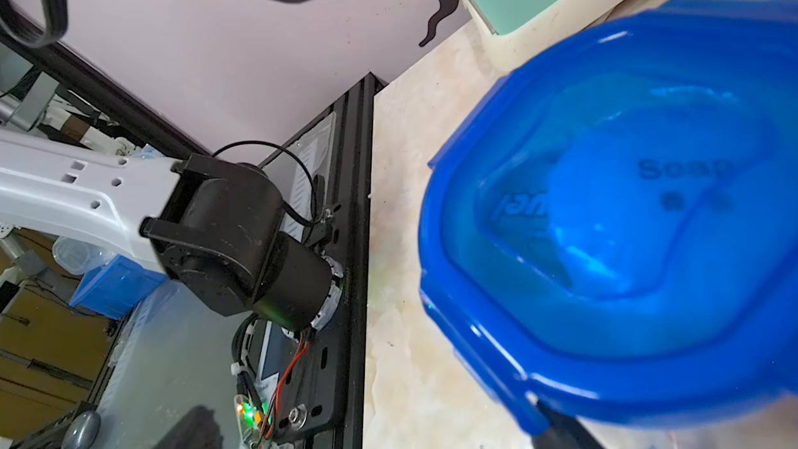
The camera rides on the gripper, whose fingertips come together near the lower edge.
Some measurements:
(1) Please give the horizontal and the vertical move that line up the jaws with the blue clip lid located at <654, 200>. Roughly is fine. Spell it out.
Solution: six centimetres to the right; five centimetres up
(2) Compute the depth of the blue clip lid located at <654, 200> in camera coordinates. Roughly is fine. Spell it out.
Solution: nine centimetres
